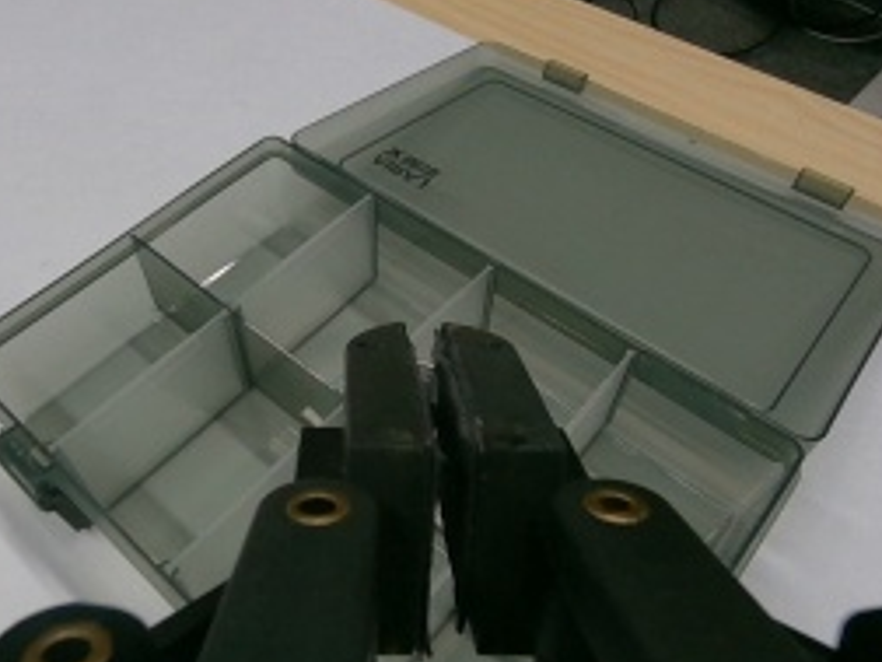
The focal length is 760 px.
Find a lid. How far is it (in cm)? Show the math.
Pixel: (701, 246)
Endpoints: (414, 78), (873, 339)
Size in the image = sqrt((873 - 414)**2 + (339 - 78)**2) = 528 px
Physical size ~ 20.0 cm
Depth = focal length * physical size / size in the image = 760 * 20.0 / 528 = 28.8 cm
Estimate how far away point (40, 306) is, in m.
0.230
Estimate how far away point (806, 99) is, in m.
0.378
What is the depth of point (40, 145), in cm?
33.9
